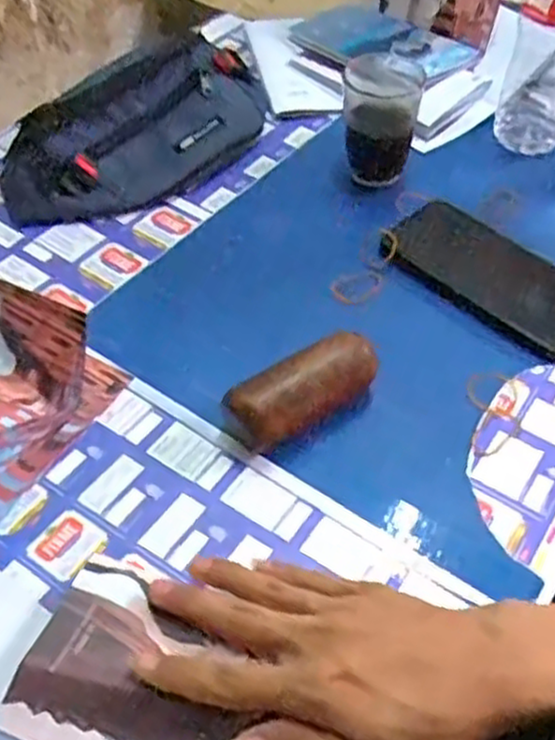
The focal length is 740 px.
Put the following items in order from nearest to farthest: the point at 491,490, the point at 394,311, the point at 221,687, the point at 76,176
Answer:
1. the point at 221,687
2. the point at 491,490
3. the point at 394,311
4. the point at 76,176

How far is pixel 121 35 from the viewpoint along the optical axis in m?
0.875

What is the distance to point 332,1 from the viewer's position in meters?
0.877

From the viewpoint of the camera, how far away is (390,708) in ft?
1.052

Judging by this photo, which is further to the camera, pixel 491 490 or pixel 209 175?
pixel 209 175

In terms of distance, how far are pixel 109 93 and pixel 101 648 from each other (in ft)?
1.474

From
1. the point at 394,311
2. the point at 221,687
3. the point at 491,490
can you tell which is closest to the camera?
the point at 221,687

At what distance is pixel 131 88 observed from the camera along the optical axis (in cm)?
62.9

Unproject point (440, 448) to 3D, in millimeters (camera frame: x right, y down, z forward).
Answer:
(104, 50, 466)

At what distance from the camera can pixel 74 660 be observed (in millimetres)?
362

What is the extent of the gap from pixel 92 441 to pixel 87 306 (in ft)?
0.401

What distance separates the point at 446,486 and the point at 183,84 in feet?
1.392

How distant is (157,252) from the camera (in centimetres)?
59.2

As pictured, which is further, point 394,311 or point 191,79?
point 191,79

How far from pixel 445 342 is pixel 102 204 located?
0.992 feet

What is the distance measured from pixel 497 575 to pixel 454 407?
0.120 metres

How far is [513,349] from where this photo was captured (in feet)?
1.675

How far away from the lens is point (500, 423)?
1.550ft

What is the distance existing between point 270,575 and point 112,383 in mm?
179

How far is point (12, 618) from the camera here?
0.397 metres

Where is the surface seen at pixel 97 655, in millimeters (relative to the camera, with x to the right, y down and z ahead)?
(-88, 139, 365)

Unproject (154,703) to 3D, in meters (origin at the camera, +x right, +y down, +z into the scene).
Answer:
(-0.058, 0.157, 0.351)

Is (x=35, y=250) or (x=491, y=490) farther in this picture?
(x=35, y=250)
